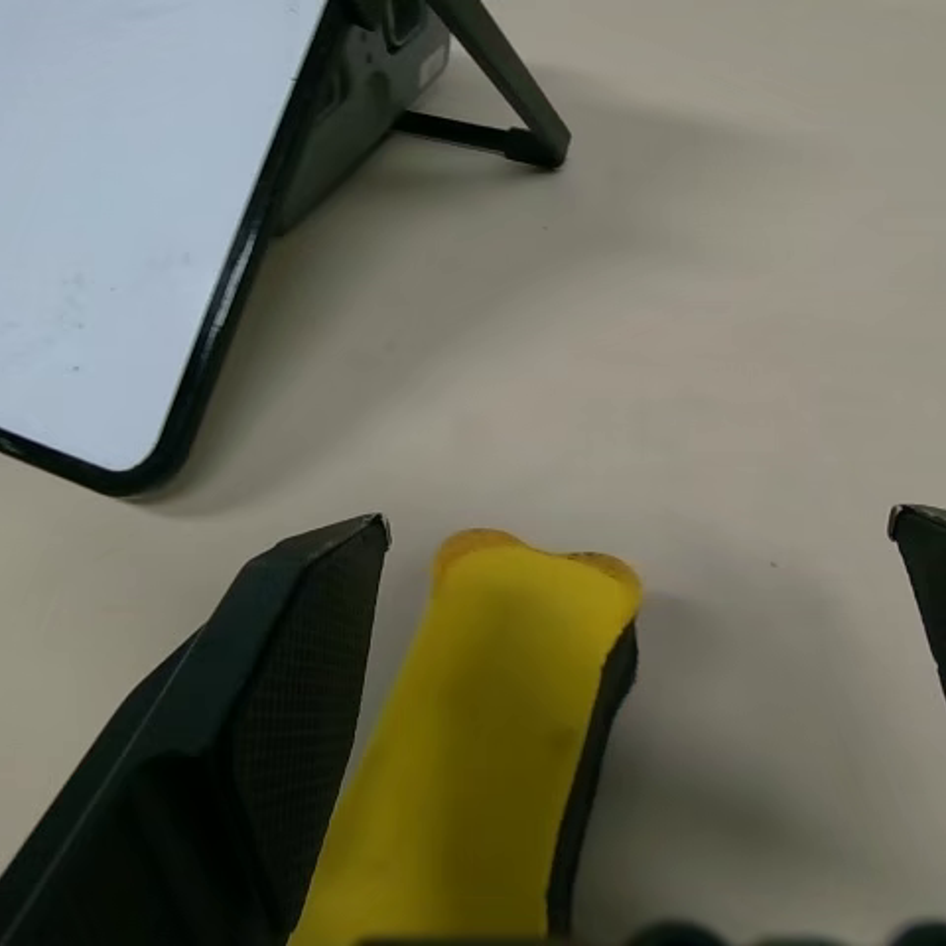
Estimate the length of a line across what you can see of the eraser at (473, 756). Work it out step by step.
Real span ~ 3.6 cm
Edge pixels: (374, 731), (596, 788)
Span in the image = sqrt((596 - 374)**2 + (788 - 731)**2) = 229 px
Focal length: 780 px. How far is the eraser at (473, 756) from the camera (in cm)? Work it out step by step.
Depth = focal length * real span / span in the image = 780 * 3.6 / 229 = 12.3 cm
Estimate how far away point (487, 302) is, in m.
0.197
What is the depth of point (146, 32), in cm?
16.6
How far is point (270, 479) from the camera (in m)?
0.166
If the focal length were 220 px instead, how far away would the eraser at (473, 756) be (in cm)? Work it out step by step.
Depth = focal length * real span / span in the image = 220 * 3.6 / 229 = 3.5 cm
